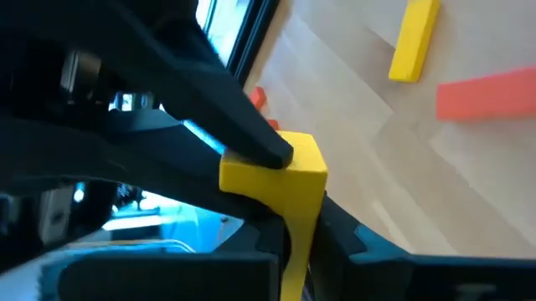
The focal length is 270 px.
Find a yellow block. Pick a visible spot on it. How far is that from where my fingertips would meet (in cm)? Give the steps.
Where the fingertips would meet: pixel (295, 201), depth ≈ 11.0 cm
Yellow block: pixel (420, 32), depth ≈ 25.1 cm
Forward = object depth - fingertip depth = 25.1 - 11.0 = 14.1 cm
Right of the fingertips ≈ 12.9 cm
Down from the fingertips ≈ -13.3 cm
Total distance = √(forward² + right² + down²) = √(14.1² + 12.9² + (-13.3)²) = 23.3 cm
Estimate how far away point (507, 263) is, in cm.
3.5
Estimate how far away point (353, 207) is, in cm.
32.6
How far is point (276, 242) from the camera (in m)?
0.064
